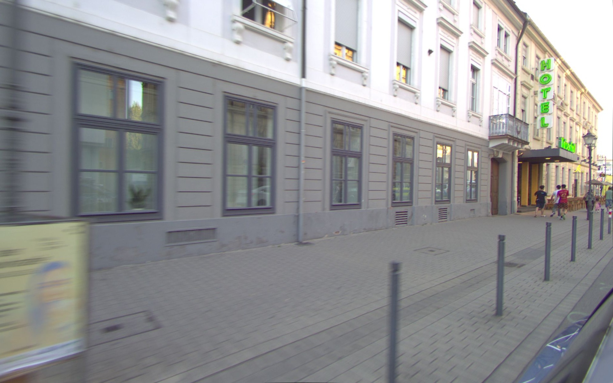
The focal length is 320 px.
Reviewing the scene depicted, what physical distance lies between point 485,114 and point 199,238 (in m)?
15.3

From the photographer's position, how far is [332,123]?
8.77m

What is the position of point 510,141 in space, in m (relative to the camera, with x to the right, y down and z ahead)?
(10.84, -2.35, 16.54)

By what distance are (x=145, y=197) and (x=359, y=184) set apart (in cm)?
602

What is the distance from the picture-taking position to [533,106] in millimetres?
21115

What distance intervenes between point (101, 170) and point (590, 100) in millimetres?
45499

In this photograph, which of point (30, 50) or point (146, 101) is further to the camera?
point (146, 101)

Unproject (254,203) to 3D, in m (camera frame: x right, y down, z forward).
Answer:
(-1.20, 0.38, 7.87)

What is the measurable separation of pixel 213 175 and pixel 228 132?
95 centimetres

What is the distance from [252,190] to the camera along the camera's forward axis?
713cm

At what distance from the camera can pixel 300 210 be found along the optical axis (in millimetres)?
7955

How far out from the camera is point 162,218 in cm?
585

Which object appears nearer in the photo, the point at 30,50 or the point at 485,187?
the point at 30,50

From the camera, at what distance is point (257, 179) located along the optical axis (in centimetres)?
795

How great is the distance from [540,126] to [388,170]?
18892mm

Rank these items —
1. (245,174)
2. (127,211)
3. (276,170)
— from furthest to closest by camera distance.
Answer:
(276,170) → (245,174) → (127,211)

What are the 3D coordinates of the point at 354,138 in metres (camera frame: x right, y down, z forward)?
(1.64, -1.51, 9.99)

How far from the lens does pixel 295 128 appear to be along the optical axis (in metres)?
7.90

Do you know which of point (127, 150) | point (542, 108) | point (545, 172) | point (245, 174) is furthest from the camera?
point (545, 172)

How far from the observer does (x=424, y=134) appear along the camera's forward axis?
11989 millimetres

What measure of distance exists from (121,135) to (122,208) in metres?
1.41

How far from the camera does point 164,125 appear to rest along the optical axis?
19.3ft

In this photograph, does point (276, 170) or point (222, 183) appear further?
point (276, 170)
